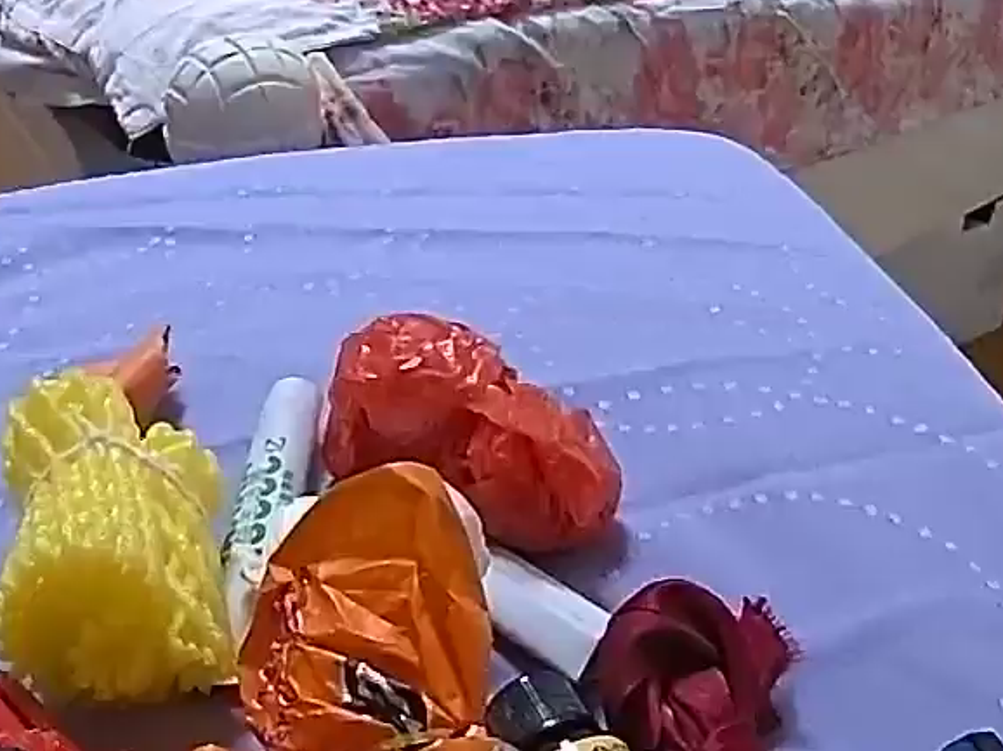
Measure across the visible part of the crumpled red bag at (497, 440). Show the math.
Real size ~ 7.2 cm
Edge pixels: (333, 373), (622, 492)
Apparent size = sqrt((622 - 333)**2 + (492 - 373)**2) = 313 px
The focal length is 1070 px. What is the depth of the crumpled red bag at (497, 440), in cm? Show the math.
Distance = focal length * real size / apparent size = 1070 * 7.2 / 313 = 24.6 cm
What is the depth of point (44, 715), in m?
0.201
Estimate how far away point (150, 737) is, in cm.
21.1
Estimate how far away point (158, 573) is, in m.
0.198
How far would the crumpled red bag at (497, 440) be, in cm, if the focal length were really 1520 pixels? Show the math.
Distance = focal length * real size / apparent size = 1520 * 7.2 / 313 = 35.0 cm
